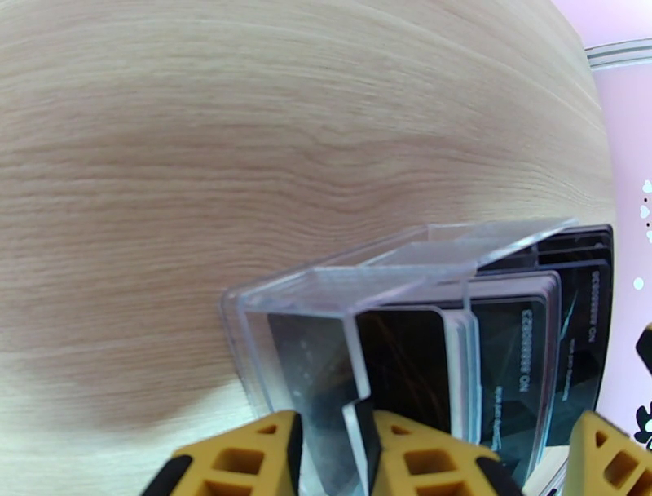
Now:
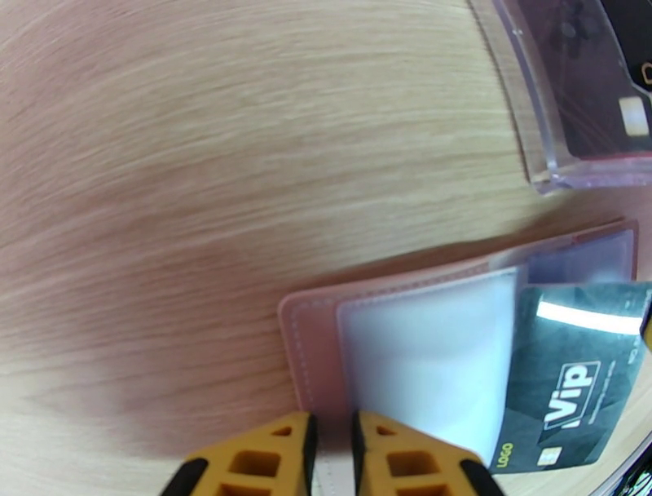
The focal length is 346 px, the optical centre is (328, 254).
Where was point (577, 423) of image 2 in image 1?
out of view
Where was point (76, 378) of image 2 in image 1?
out of view
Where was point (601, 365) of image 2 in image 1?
out of view
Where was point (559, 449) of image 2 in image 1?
out of view
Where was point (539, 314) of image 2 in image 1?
out of view
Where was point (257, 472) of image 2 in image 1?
on the gripper
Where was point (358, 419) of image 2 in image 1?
on the gripper
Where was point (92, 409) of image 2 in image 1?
out of view
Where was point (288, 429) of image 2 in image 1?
on the gripper
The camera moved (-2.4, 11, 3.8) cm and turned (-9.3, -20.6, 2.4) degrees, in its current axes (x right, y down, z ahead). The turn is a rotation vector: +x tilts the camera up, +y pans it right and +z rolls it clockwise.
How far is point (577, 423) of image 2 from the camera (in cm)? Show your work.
Same point in image 1: out of view, so can't triangulate
Estimated depth ≈ 8.8 cm
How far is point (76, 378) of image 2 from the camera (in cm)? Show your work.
Same point in image 1: out of view, so can't triangulate
Estimated depth ≈ 7.8 cm
